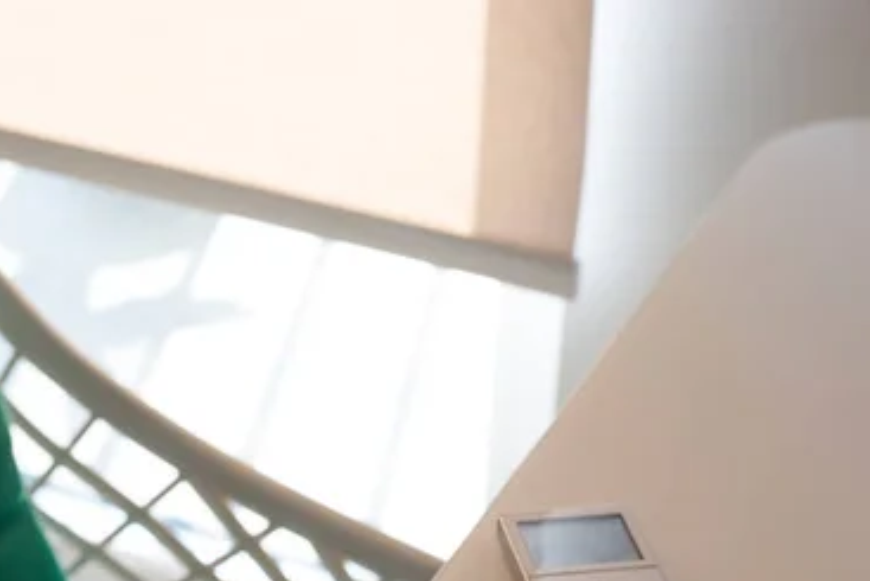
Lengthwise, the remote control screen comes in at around 4.2 cm.
